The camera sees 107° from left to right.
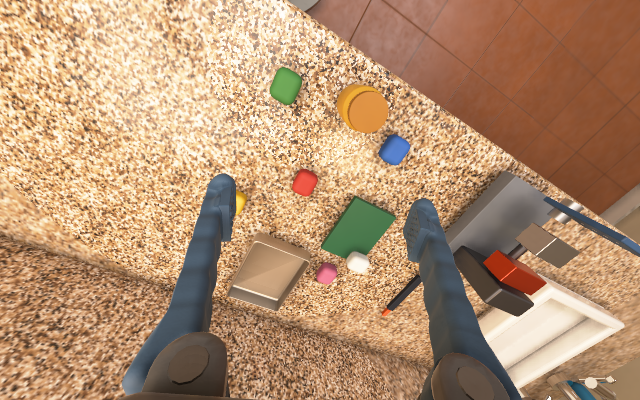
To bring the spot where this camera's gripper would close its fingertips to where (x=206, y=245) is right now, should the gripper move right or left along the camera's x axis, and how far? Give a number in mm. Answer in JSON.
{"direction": "left", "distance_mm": 52}

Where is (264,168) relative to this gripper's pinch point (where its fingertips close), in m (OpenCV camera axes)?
(-0.107, -0.063, 0.269)

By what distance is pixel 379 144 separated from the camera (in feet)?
1.43

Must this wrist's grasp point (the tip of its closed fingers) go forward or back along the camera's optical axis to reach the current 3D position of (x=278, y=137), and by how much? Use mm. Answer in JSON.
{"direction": "forward", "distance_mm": 244}

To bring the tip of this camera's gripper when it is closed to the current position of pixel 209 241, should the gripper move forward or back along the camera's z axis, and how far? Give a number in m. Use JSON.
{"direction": "back", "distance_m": 0.069}

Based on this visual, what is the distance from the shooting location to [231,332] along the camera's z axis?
21.97 inches

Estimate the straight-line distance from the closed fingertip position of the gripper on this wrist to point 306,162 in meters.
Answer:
0.28

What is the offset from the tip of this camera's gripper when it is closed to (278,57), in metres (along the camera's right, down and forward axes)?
(-0.066, -0.222, 0.188)

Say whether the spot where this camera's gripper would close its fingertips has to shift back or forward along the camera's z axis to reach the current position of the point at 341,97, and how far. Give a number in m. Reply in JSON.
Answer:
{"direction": "forward", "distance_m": 0.181}

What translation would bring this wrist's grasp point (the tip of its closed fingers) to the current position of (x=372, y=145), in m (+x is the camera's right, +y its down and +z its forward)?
(0.093, -0.103, 0.258)

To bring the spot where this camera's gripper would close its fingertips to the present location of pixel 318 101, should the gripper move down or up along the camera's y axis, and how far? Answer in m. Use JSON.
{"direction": "up", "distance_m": 0.167}

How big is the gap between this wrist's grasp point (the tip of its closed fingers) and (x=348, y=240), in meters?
0.34

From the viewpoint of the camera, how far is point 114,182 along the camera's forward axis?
44.6cm

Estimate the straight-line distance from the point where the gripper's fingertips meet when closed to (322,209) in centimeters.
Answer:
31.7

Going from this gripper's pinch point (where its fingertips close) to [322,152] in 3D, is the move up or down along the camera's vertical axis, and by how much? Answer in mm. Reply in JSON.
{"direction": "up", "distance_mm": 91}

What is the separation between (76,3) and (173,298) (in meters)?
0.48

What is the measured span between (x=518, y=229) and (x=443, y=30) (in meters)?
1.08

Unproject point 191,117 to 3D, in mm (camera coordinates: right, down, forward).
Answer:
(-215, -138, 399)

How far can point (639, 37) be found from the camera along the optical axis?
1.17 meters

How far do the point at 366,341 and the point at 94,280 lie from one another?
698mm
